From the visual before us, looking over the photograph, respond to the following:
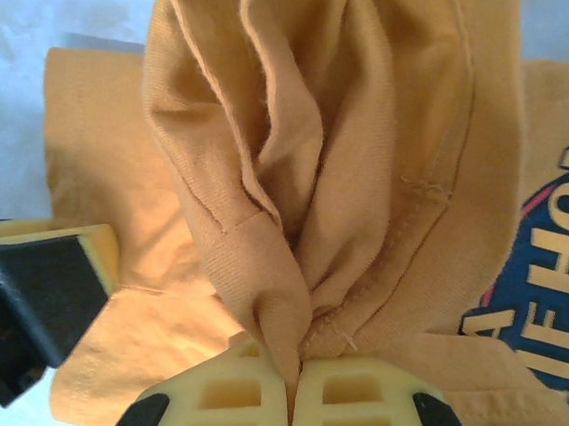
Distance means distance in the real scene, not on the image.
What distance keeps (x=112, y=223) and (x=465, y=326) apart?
0.182m

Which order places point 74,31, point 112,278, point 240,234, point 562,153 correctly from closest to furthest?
point 240,234, point 562,153, point 112,278, point 74,31

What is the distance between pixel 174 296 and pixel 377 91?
0.528 feet

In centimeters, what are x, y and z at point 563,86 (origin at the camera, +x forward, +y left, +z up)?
(14.8, -11.3, 5.2)

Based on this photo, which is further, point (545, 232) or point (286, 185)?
point (545, 232)

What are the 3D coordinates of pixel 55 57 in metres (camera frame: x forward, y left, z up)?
(0.193, 0.122, 0.083)

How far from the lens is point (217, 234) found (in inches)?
2.83

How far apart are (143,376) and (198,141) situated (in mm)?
183

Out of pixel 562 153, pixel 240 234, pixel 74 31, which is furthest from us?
pixel 74 31

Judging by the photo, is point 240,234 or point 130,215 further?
point 130,215

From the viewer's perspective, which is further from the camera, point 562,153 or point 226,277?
point 562,153

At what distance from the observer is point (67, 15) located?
0.206 meters

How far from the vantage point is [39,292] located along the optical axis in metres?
0.147

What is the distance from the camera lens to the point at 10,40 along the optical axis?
0.711ft

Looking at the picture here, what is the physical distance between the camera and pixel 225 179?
0.239 feet

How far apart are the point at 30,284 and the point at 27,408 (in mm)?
162

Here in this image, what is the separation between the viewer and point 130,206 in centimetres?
19.6

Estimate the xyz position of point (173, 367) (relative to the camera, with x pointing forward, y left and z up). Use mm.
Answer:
(205, 63, -87)

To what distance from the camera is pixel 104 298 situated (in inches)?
6.92

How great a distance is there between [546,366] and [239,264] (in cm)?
15.7

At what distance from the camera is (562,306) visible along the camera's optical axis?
153mm

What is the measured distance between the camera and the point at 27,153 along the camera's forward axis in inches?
8.77

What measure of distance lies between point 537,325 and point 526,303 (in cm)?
1.0
